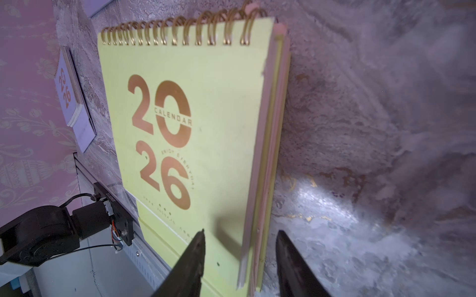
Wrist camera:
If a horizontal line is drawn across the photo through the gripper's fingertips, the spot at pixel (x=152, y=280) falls below it.
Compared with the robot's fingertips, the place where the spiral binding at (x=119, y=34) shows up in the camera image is higher.
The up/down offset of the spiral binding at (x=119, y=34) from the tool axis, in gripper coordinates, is 10 centimetres up.
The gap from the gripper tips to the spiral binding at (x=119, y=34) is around 15 centimetres.
